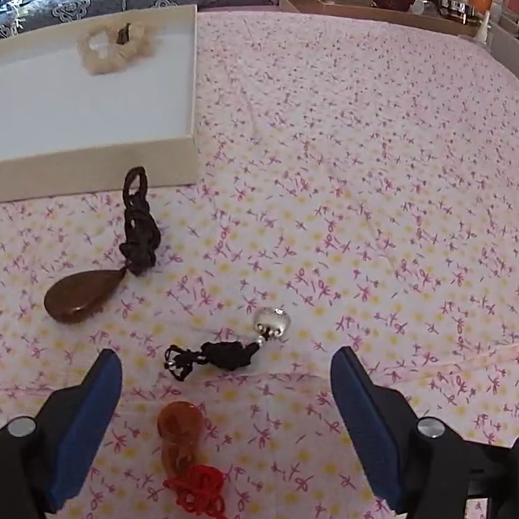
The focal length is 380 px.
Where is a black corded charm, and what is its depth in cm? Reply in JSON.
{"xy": [228, 357], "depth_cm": 14.7}
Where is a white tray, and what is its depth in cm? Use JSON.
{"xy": [50, 129], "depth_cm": 25.5}
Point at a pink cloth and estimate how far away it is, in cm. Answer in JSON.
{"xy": [388, 187], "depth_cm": 21.0}
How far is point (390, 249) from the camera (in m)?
0.182
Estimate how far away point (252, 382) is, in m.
0.146
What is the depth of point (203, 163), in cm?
22.4
